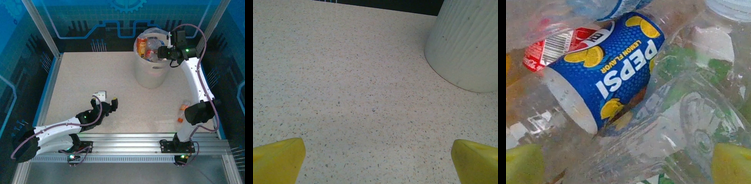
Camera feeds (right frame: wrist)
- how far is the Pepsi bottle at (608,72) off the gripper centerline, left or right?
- left: 11 mm
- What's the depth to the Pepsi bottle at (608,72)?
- 167 mm
